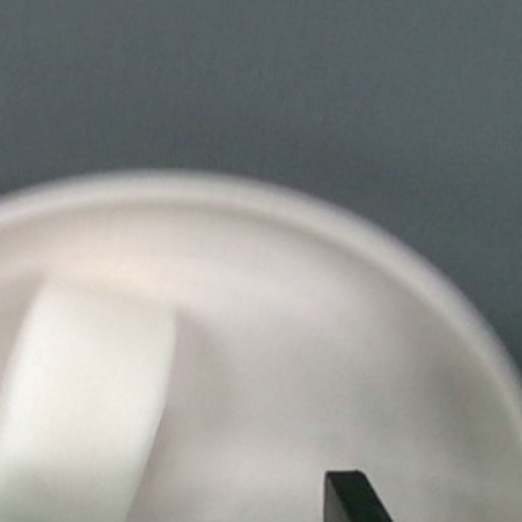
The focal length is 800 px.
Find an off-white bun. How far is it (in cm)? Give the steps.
Pixel: (78, 412)
Edges: (0, 391), (156, 432)
Span in pixels = √((156 − 0)² + (432 − 391)²) = 161 px
True span ≈ 3.9 cm
Depth = focal length × true span / span in pixels = 800 × 3.9 / 161 = 19.4 cm
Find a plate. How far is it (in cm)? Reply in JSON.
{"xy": [445, 340], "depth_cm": 19.1}
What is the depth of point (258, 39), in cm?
19.4
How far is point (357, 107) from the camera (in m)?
0.198
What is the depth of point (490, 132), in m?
0.200
